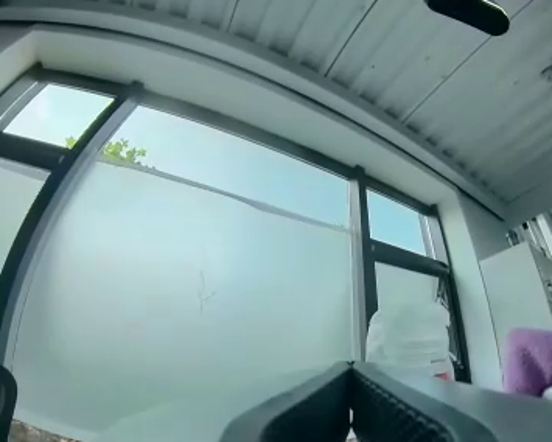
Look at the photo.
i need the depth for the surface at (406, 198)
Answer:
About 72.1 in.
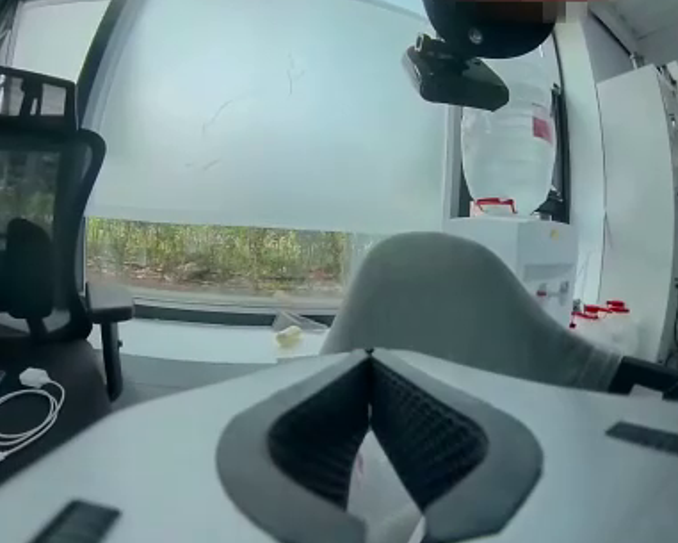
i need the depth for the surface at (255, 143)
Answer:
About 39.4 in.
